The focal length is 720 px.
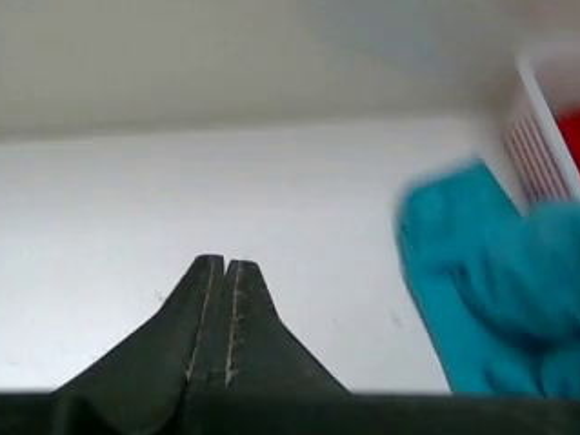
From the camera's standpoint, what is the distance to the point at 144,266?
1.948 feet

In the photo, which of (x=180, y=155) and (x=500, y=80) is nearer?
(x=180, y=155)

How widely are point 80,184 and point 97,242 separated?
0.188 feet

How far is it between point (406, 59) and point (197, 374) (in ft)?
2.028

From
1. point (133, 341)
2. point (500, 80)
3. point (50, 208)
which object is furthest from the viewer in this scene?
point (500, 80)

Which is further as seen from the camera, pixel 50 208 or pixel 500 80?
pixel 500 80

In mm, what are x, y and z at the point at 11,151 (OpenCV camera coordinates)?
(-242, -57, 607)

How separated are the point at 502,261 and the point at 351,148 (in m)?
0.180

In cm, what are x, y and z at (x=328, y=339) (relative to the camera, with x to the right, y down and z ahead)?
(3.2, 10.3, 61.0)

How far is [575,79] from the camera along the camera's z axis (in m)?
0.756

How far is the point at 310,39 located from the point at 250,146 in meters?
0.124

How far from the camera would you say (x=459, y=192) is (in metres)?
0.722

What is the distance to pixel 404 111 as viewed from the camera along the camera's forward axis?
0.749 m

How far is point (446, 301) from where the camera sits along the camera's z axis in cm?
65.9

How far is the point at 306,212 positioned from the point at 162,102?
0.164m

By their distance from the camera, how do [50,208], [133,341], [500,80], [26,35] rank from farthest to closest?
[500,80] → [50,208] → [26,35] → [133,341]

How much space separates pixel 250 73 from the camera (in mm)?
631

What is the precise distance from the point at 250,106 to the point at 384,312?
0.743ft

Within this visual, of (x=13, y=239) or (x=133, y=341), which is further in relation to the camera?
(x=13, y=239)

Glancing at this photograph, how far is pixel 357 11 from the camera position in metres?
0.593

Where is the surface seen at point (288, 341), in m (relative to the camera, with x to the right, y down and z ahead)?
(0.000, 0.017, 0.099)

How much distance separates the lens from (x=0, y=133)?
0.612m

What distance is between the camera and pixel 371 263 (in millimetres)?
657
